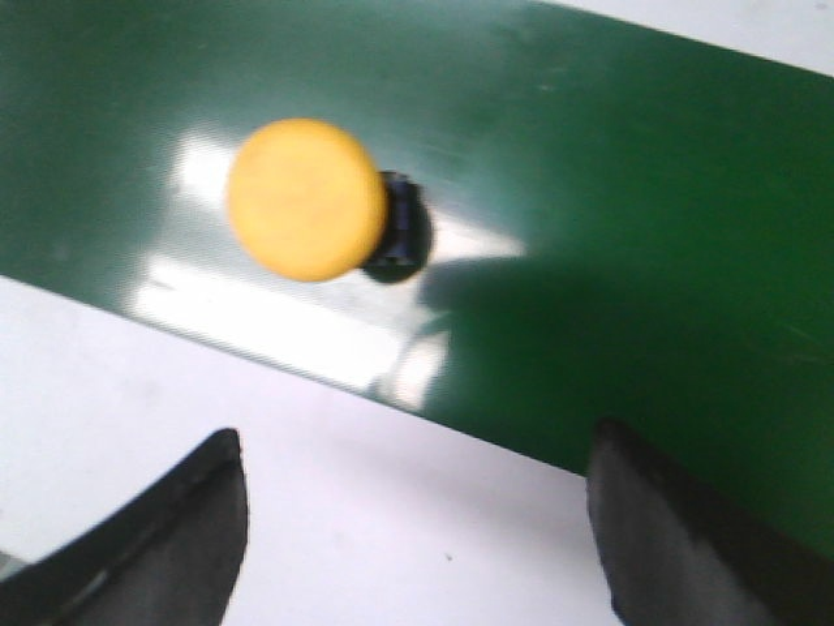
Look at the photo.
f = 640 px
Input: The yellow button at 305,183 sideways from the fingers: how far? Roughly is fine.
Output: Left 27mm
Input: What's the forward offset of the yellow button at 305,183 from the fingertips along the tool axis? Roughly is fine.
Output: 44mm
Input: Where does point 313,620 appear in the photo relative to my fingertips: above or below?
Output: Below
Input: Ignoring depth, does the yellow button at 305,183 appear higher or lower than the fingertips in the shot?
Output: Higher
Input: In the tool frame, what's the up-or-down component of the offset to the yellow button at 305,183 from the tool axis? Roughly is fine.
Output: Up 45mm
